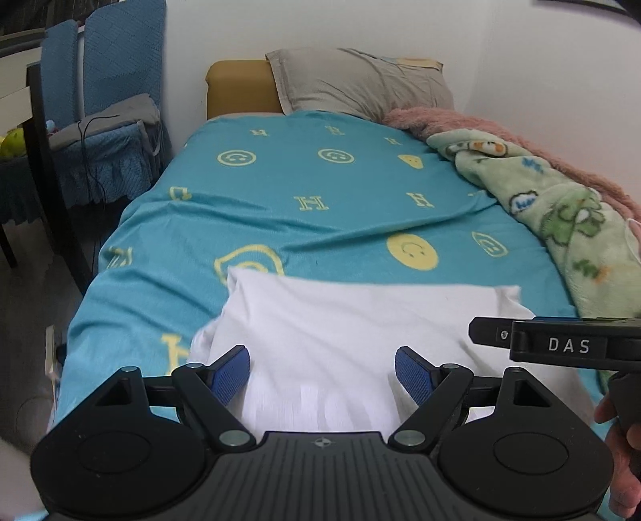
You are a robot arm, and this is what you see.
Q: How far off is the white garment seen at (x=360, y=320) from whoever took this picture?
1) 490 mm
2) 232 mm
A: 2) 232 mm
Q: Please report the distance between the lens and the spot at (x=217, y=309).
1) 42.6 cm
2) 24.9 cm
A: 2) 24.9 cm
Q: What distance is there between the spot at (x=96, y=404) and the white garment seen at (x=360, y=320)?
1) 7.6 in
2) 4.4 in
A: 1) 7.6 in
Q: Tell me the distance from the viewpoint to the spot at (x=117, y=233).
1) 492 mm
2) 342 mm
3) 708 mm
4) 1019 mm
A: 2) 342 mm
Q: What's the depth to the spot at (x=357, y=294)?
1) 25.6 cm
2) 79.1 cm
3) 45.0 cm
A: 1) 25.6 cm
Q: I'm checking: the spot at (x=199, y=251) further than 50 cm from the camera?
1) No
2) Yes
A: 1) No
